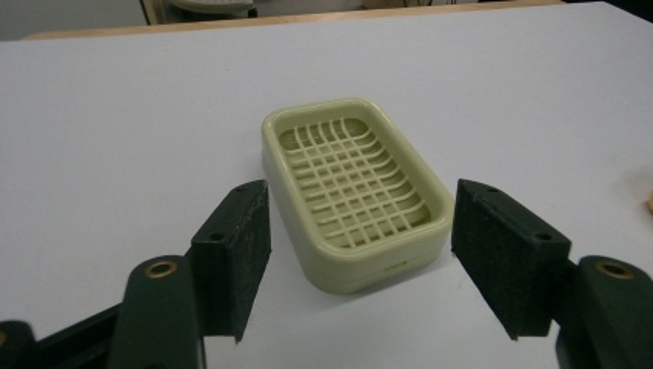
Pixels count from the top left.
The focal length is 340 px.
camera depth of the spot at 562,209 - 23 centimetres
depth of the spot at 93,246 - 18 centimetres
the spot at 16,102 camera distance - 26 centimetres
the spot at 305,145 depth estimate - 24 centimetres
the spot at 291,300 distance from lens - 17 centimetres
depth reading for the spot at 227,254 - 7 centimetres
estimated depth of the spot at 50,269 - 17 centimetres
